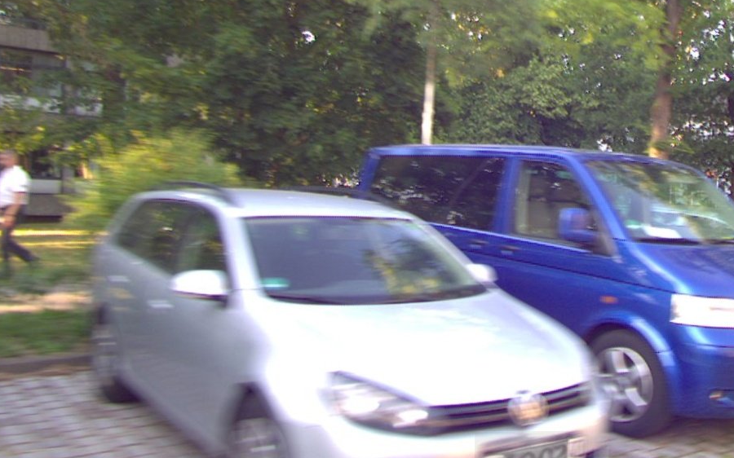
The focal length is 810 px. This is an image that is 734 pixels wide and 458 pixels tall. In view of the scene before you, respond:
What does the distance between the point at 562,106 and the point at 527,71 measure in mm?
2495

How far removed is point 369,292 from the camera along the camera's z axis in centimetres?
416

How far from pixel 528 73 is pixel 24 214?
90.7ft

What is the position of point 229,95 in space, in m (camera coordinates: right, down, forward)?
(-2.51, -2.41, 15.68)

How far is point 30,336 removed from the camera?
722 centimetres

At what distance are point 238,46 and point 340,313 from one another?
11755 millimetres

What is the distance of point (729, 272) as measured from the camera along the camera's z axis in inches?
190

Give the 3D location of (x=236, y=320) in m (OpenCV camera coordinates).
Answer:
(-0.61, 0.42, 4.01)

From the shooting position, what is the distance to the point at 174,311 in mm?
4596

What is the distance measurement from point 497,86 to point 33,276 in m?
33.5

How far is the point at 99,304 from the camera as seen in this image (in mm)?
6045

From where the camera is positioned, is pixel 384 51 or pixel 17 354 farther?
pixel 384 51

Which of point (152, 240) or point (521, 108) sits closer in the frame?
point (152, 240)

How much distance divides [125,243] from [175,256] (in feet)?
3.51

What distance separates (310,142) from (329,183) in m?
10.7

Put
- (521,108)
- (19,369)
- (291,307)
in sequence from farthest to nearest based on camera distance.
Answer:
(521,108), (19,369), (291,307)

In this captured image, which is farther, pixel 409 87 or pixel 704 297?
pixel 409 87

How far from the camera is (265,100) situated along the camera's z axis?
16028mm

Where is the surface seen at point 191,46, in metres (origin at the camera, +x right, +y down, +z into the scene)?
(-3.82, -3.93, 18.84)

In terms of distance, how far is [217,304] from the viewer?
423 centimetres

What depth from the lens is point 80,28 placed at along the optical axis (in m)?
20.7

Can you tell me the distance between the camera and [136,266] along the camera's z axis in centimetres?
535

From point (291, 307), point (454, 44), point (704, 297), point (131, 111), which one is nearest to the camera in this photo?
point (291, 307)
